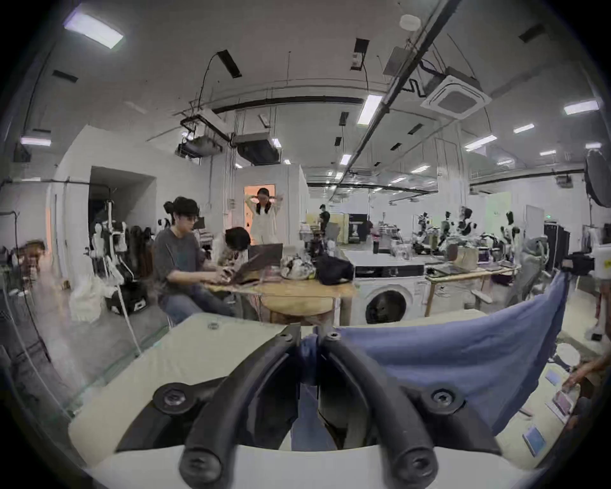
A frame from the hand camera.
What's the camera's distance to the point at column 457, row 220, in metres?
4.707 metres
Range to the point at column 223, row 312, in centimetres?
130.3 centimetres
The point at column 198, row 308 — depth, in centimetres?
114.8 centimetres
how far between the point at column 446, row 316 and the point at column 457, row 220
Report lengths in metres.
5.827 metres
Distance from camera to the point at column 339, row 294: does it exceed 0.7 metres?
yes
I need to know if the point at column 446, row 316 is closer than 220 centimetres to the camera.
yes
